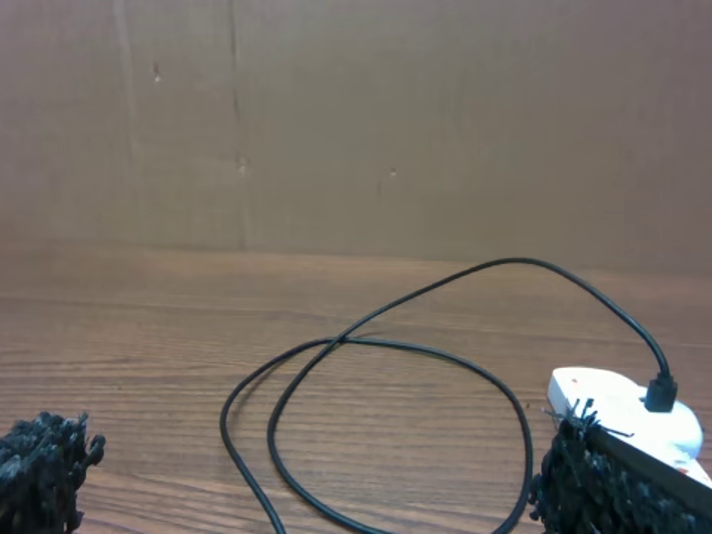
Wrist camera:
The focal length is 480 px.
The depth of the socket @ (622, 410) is 30.3 cm.
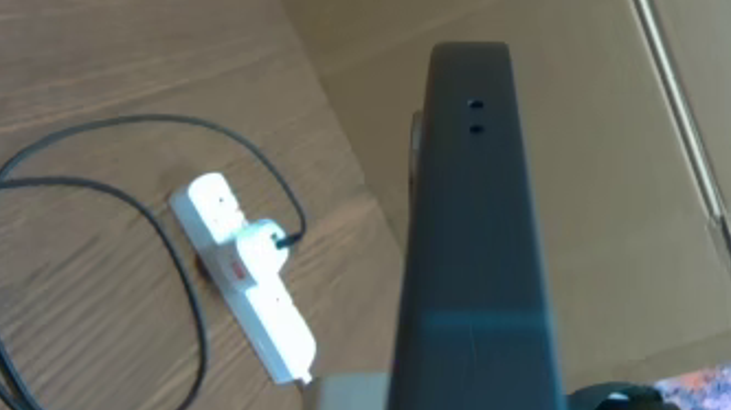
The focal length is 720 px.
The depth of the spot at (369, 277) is 94.2 cm.
